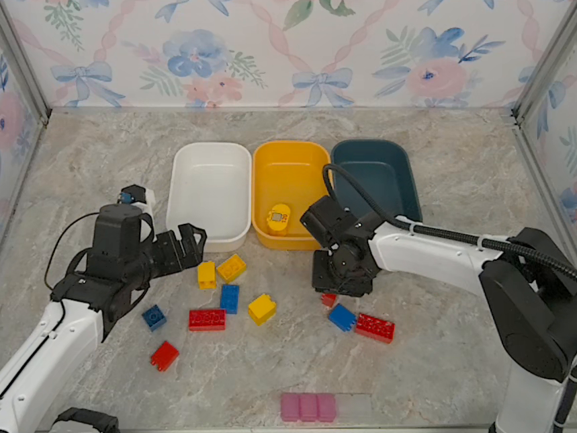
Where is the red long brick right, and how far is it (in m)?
(373, 327), 0.885 m
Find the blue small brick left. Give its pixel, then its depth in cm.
(154, 318), 88.5 cm
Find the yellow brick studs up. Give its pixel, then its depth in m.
(234, 267), 0.956 m
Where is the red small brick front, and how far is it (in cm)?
(165, 354), 86.2 cm
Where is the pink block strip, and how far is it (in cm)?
(294, 407), 80.0 cm
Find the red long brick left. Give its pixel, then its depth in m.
(199, 320), 0.887 m
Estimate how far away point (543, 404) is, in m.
0.566
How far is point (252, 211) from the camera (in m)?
0.972
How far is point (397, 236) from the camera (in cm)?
64.5
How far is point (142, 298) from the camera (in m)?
0.754
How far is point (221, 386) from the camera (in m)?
0.832
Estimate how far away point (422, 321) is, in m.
0.905
